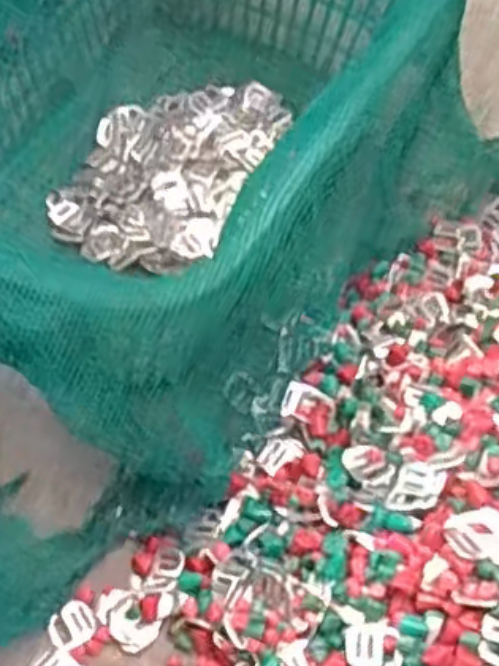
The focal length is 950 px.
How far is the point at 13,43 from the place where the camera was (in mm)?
857

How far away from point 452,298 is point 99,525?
12.40 inches

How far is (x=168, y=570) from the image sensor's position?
62.2cm

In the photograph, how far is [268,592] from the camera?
58.1 centimetres

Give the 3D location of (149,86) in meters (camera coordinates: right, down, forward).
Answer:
(-0.098, -0.234, 0.949)

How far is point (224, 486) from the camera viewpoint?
65.5 centimetres

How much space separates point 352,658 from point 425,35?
0.461m

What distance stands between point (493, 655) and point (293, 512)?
0.519 ft

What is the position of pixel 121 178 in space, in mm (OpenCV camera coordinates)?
(-113, -133, 847)

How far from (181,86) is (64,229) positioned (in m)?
0.235

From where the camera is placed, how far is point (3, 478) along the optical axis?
0.669 meters

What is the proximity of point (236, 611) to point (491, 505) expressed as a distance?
0.167 m

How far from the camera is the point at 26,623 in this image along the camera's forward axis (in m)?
0.576

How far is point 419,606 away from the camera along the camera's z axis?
0.543 meters

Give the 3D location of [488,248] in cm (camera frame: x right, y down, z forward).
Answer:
(18.9, -6.5, 79.3)

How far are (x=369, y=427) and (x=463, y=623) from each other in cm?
15.7

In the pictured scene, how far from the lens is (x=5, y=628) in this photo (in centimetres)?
55.8

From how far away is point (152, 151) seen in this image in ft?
2.849
